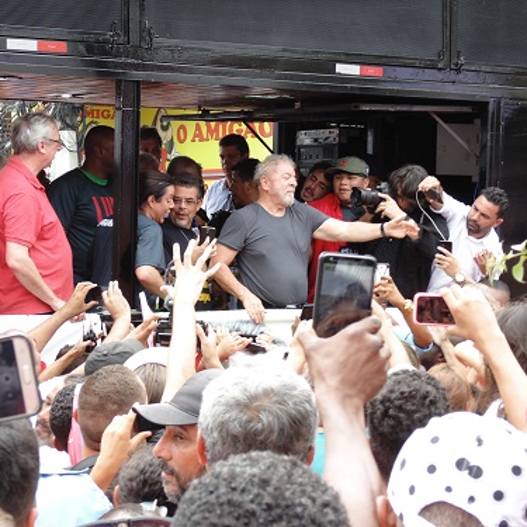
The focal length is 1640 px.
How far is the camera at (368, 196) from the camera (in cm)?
870.0
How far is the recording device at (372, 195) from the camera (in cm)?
870.0
